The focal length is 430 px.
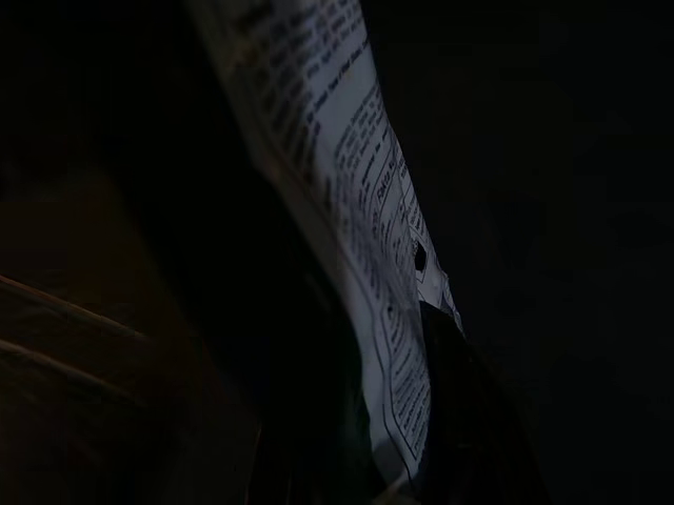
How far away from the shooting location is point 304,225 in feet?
0.219

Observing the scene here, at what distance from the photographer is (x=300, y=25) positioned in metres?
0.062

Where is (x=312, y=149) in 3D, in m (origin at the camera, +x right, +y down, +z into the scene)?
(-0.004, -0.016, 0.067)

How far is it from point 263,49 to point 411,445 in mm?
64

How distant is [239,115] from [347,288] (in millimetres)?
31

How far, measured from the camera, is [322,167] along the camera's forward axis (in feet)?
0.227

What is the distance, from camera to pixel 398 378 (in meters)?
0.071

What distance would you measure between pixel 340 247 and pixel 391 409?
0.028 metres

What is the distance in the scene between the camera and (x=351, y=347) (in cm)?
7.1

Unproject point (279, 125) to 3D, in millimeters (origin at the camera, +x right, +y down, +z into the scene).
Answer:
(-8, -18, 62)

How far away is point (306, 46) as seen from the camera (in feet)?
0.201

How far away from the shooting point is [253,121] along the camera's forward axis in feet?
0.197

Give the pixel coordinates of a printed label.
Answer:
[369, 243]

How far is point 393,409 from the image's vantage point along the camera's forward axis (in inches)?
2.75
